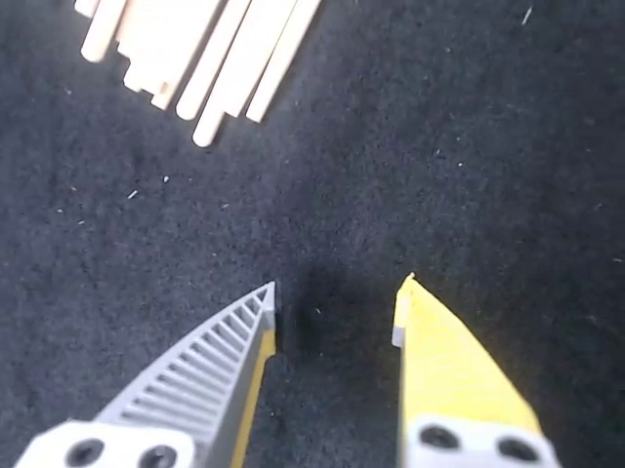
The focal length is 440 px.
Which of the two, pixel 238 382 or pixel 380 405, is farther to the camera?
pixel 380 405

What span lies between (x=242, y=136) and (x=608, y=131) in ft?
0.334

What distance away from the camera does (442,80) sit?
126 millimetres

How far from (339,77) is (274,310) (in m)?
0.069

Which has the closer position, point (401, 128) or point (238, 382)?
point (238, 382)

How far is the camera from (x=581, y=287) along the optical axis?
0.122 m

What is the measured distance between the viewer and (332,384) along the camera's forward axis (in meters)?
0.131

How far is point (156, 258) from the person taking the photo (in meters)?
0.138

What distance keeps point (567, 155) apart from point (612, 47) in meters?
0.032

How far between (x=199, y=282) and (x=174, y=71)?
2.49 inches

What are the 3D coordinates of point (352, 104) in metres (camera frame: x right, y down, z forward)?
(0.015, -0.036, 0.129)

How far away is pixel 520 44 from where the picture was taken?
12.3cm

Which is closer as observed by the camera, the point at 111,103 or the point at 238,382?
the point at 238,382

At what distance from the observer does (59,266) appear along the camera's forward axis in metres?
0.142

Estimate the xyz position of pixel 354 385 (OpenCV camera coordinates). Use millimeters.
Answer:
(15, 46, 130)

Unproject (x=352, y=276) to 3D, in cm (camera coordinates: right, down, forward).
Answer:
(1.5, 1.4, 13.0)

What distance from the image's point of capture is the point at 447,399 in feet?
0.270

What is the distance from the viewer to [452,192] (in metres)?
0.126

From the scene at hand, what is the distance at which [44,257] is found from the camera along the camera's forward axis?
0.142 m

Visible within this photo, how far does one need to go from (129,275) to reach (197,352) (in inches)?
2.00
